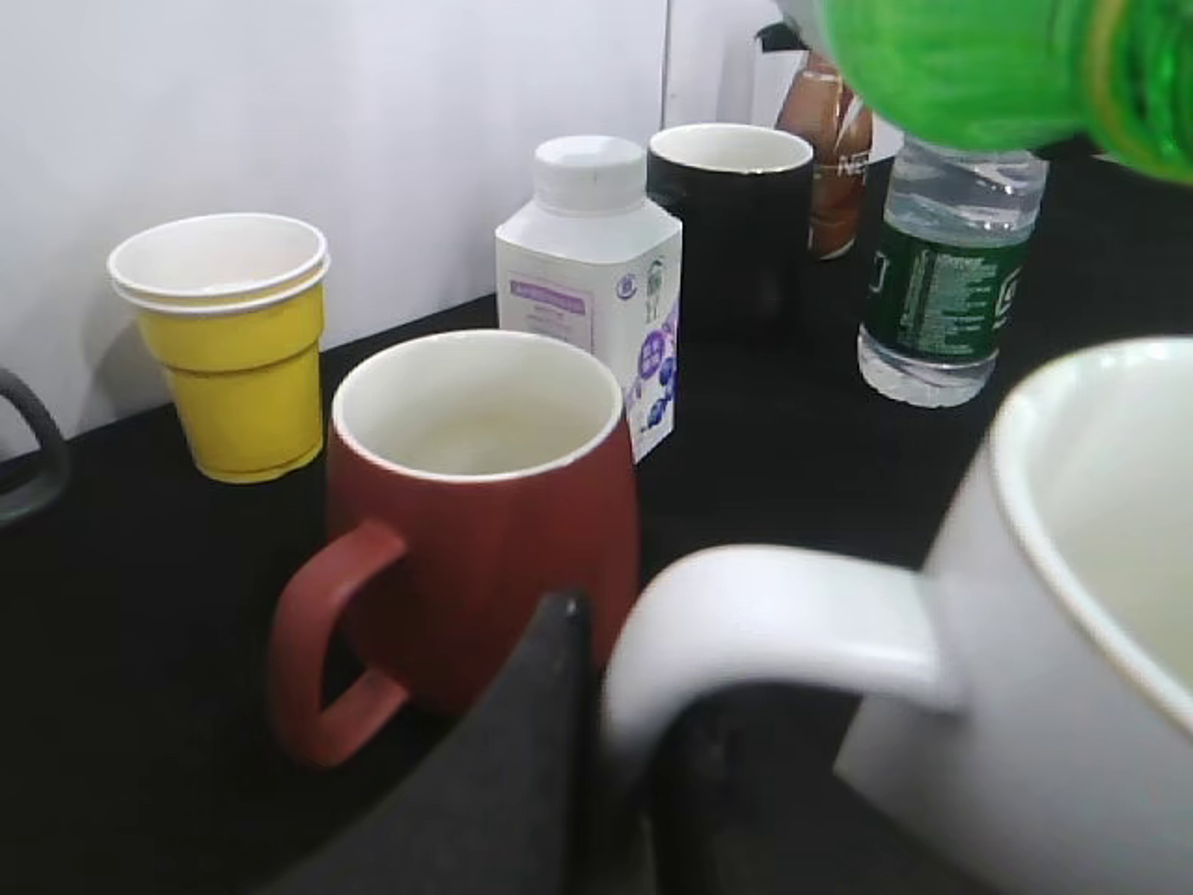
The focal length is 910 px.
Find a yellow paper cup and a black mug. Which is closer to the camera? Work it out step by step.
Yellow paper cup: at (233, 344), depth ≈ 30.6 cm
Black mug: at (731, 213), depth ≈ 41.8 cm
Compare the depths: 30.6 < 41.8
Closer: yellow paper cup
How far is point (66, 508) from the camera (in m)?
0.322
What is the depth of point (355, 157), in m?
0.409
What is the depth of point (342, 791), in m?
0.223
